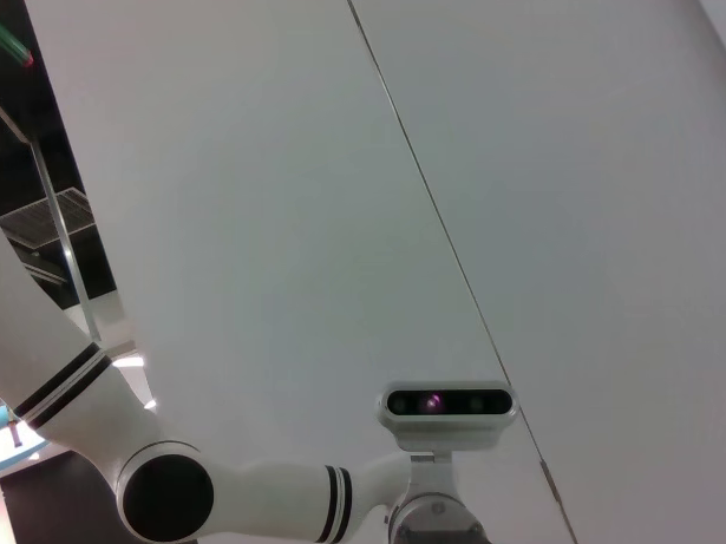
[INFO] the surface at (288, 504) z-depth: 19.0 in
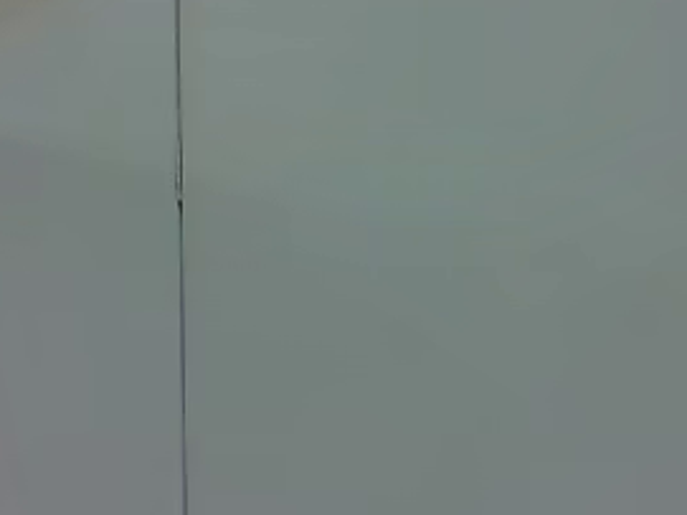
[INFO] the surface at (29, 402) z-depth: 35.1 in
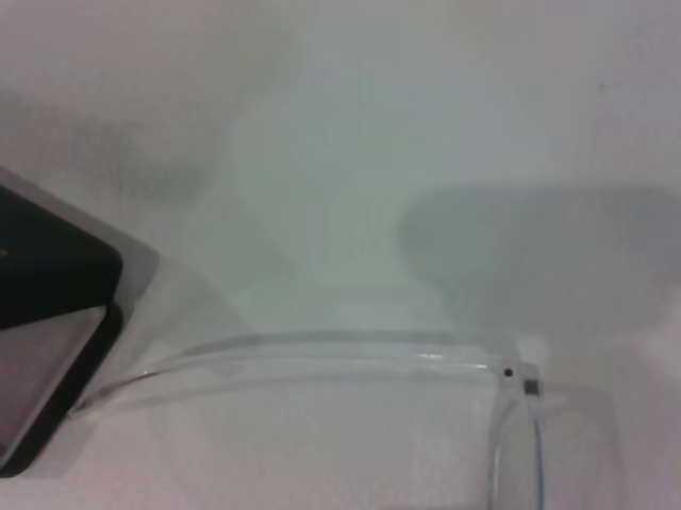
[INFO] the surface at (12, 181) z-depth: 9.2 in
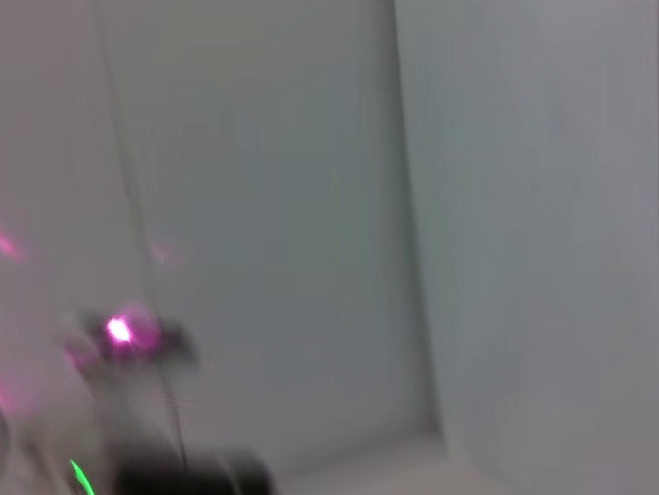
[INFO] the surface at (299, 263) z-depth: 32.6 in
